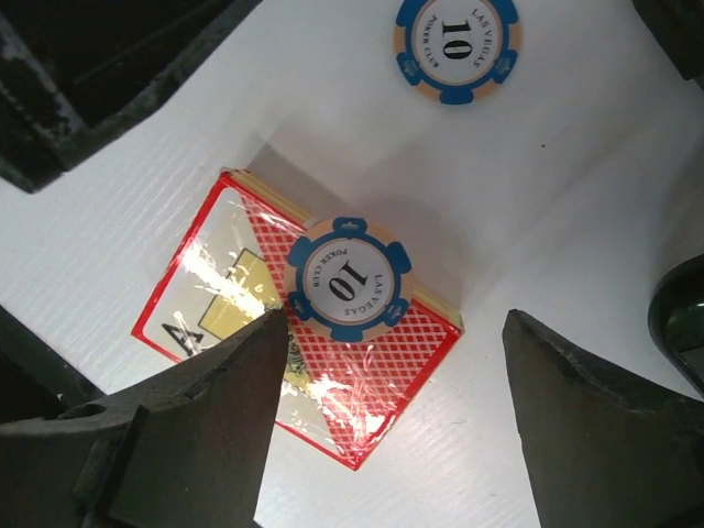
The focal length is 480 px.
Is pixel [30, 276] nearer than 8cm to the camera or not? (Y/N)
N
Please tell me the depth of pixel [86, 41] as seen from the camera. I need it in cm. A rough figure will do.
~7cm
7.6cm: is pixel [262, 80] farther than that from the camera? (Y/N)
Y
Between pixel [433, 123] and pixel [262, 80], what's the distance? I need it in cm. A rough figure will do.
~6cm
